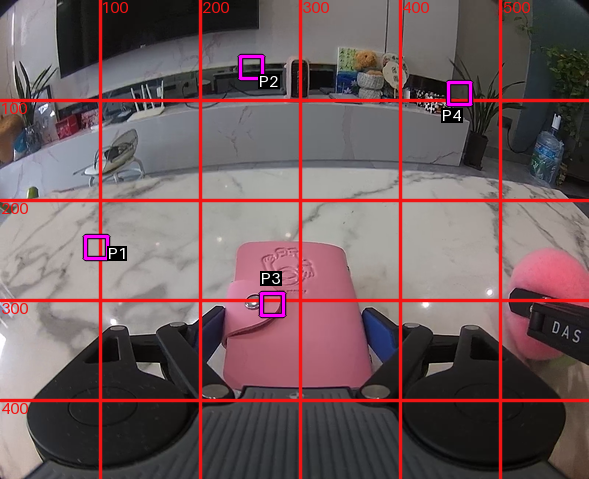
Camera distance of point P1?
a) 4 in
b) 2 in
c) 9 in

c

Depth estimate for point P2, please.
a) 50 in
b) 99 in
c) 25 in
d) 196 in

a

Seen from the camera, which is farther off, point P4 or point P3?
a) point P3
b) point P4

b

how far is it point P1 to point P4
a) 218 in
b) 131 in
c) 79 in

c

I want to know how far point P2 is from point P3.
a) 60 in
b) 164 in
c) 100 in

a

